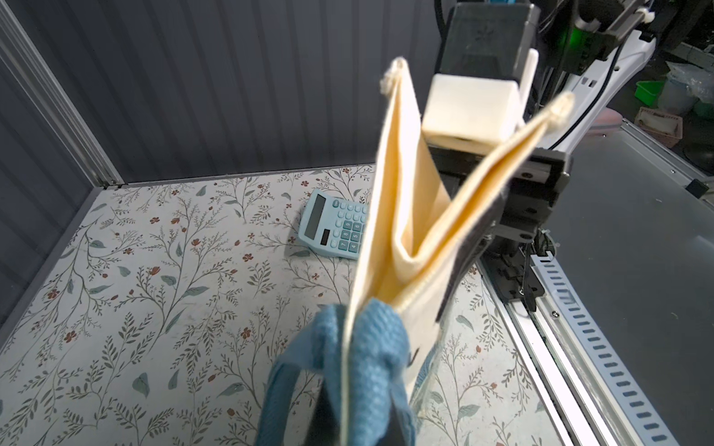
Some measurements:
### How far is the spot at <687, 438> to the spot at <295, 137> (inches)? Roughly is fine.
29 inches or so.

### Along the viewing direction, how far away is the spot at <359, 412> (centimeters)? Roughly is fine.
Roughly 7 centimeters.

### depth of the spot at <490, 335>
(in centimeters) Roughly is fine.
It's about 44 centimeters away.

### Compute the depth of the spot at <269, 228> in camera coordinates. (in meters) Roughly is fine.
The spot at <269, 228> sits about 0.56 meters away.

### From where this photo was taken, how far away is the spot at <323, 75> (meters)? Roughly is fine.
0.60 meters or so.

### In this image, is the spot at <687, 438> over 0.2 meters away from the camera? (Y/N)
Y.

